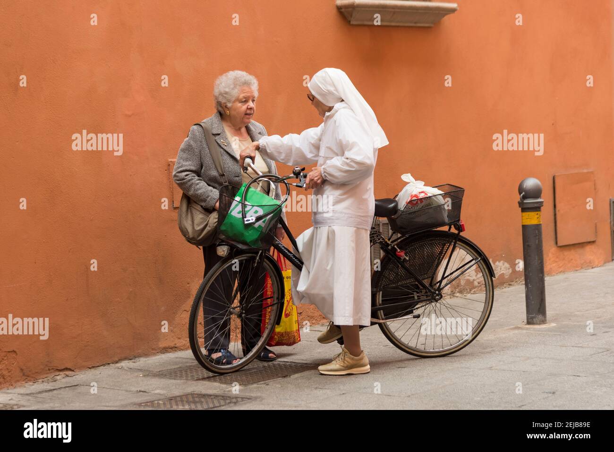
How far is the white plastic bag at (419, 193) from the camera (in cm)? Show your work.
Edge pixels: (398, 193), (443, 193)
Physical span ≈ 27.8 cm
Span in pixels = 443 − 398 = 45 px
Focal length ≈ 870 px
Depth = focal length × physical span ÷ span in pixels = 870 × 27.8 ÷ 45 = 537.5 cm
